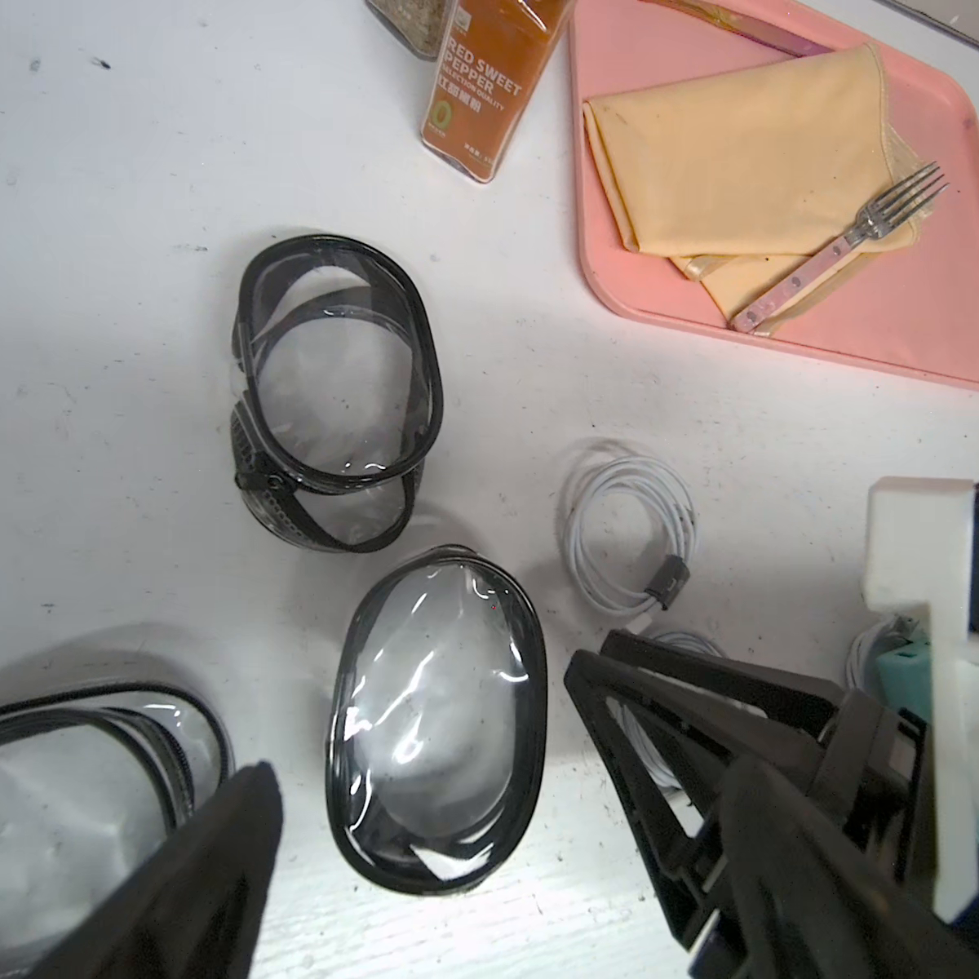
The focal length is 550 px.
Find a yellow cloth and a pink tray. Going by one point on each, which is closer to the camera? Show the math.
Yellow cloth: at (744, 165), depth ≈ 34.8 cm
Pink tray: at (929, 314), depth ≈ 39.5 cm
Compare the depths: 34.8 < 39.5
Closer to the camera: yellow cloth
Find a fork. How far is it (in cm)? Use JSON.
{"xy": [891, 209], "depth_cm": 38.6}
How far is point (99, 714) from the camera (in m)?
0.157
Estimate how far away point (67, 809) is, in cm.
17.2
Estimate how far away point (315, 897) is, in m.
0.197
